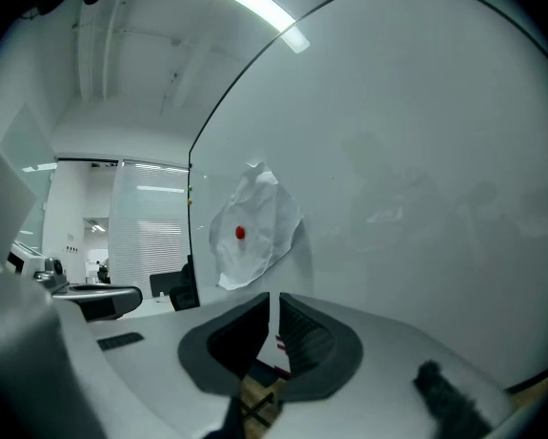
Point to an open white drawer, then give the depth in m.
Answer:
No open white drawer in view.
Give the pixel coordinates of the paper.
Answer:
[262, 213]
